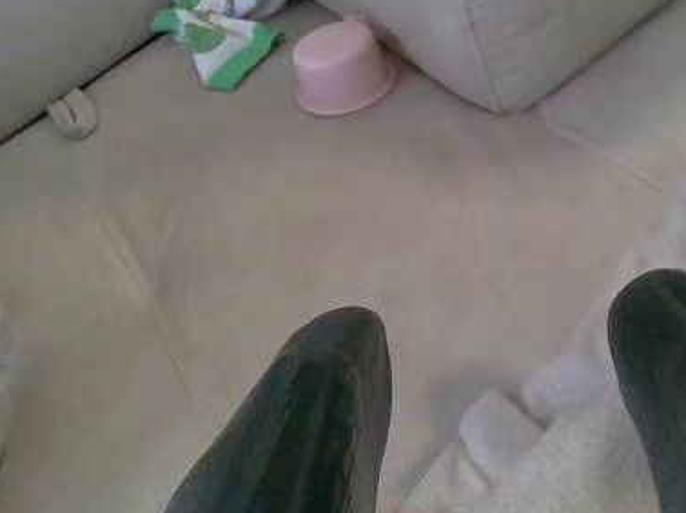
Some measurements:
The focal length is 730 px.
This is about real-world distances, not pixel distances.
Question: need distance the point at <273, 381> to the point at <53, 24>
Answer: around 714 mm

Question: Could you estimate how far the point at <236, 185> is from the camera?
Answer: around 530 mm

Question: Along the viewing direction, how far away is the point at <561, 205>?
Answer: around 398 mm

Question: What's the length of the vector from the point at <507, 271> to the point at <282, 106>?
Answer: around 254 mm

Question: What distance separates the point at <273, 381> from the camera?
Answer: around 79 mm

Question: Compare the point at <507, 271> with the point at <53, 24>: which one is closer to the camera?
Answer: the point at <507, 271>

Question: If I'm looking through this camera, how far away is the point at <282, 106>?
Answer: around 565 mm

